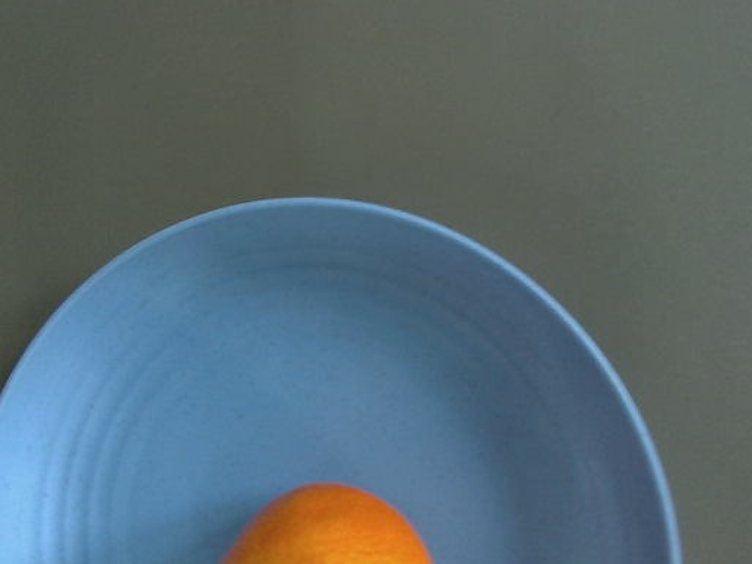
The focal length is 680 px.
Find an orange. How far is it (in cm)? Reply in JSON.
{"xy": [325, 533], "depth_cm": 20.2}
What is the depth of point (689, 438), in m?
0.223
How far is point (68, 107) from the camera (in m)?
0.280
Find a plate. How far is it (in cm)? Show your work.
Location: (300, 352)
Opposite edges: (8, 383), (622, 383)
Size in pixels = 622 - 8 = 614 px
Physical size ≈ 20.4 cm
Depth = focal length * physical size / size in pixels = 680 * 20.4 / 614 = 22.6 cm
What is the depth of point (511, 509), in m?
0.228
